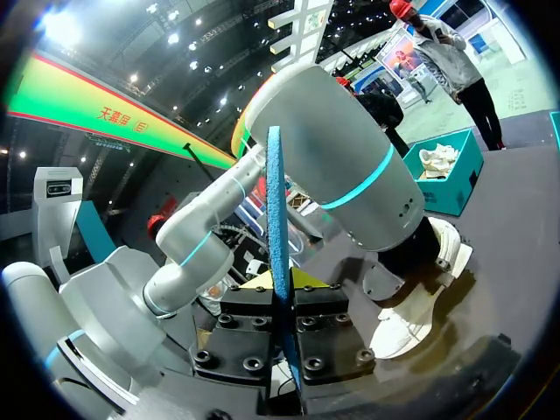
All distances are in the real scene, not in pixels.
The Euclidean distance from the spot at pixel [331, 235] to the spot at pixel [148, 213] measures 675 centimeters.
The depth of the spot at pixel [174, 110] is 473 centimeters.
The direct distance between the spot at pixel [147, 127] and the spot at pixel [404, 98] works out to 855 centimeters.
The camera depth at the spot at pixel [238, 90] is 589 centimeters.
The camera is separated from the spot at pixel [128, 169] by 487 centimeters.
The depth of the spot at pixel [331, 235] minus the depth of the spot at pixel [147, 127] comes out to -111 centimeters.
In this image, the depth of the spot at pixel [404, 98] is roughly 471 centimeters.
